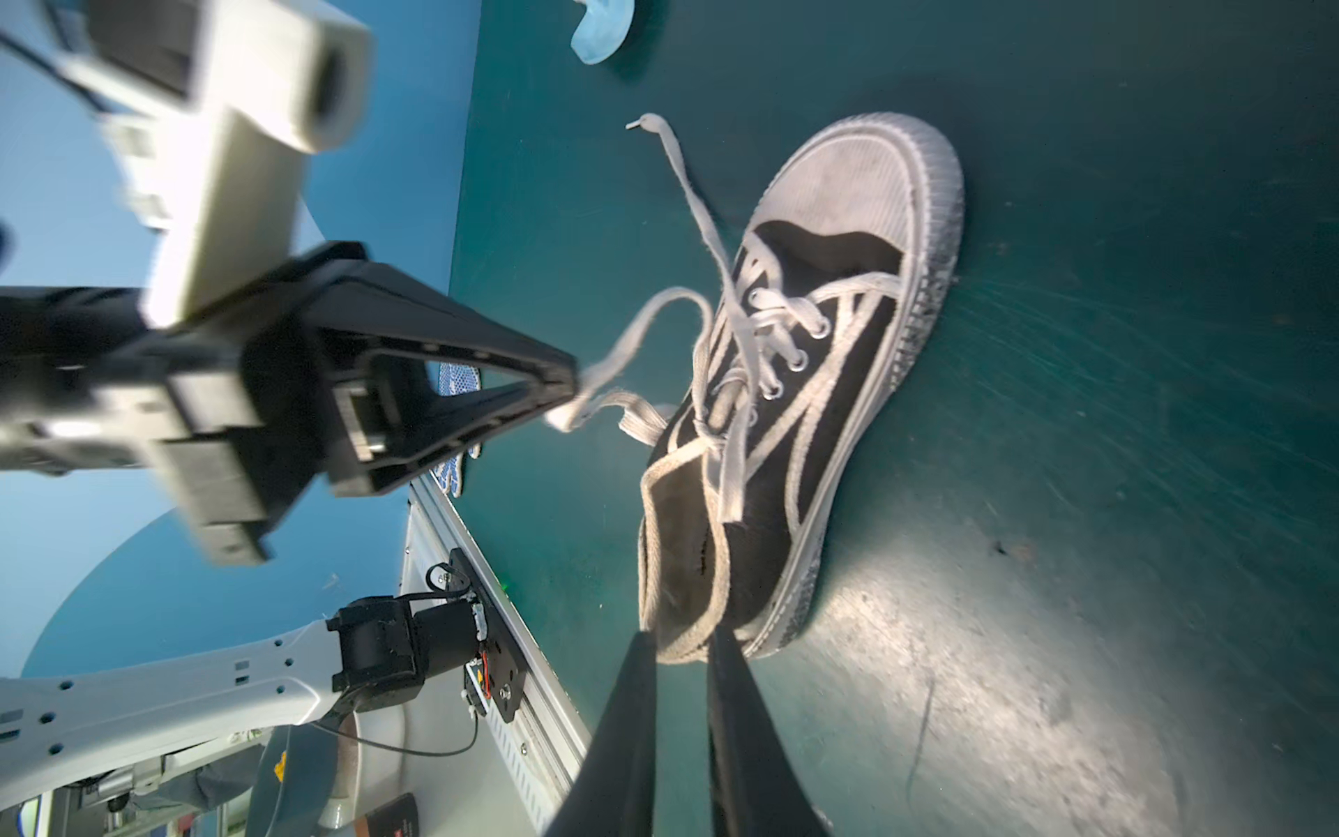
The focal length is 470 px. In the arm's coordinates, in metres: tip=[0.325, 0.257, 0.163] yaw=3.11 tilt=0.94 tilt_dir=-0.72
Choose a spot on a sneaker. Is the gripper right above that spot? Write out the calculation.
Sneaker: at (834, 286)
Where the gripper would land: (928, 527)
Gap right in the picture ≈ -0.016 m
Gap up in the picture ≈ 0.093 m
Picture right, in the arm's axes = (cos(yaw), sin(yaw)) = (cos(3.11), sin(3.11)) = (-1.000, 0.032)
Picture up, in the arm's axes = (-sin(yaw), cos(yaw)) = (-0.032, -1.000)
Move = gap right · picture right + gap up · picture up = -0.016 · (-1.000, 0.032) + 0.093 · (-0.032, -1.000) = (0.013, -0.094) m
New position = tip + move = (0.325, 0.257) + (0.013, -0.094) = (0.338, 0.163) m
Length of the move = √(0.013² + (-0.094)²) = 0.095 m
Lined up (within 0.02 m)? 0.095 ≥ 0.02, so no
